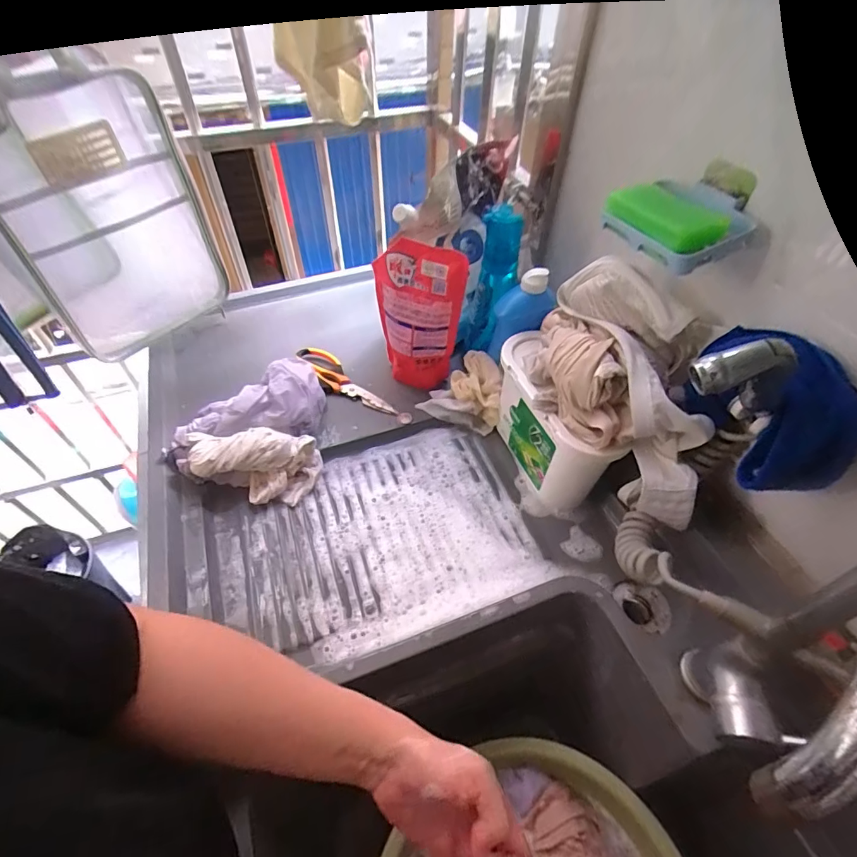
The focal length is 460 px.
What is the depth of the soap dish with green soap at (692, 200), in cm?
43.3
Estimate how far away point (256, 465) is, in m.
0.555
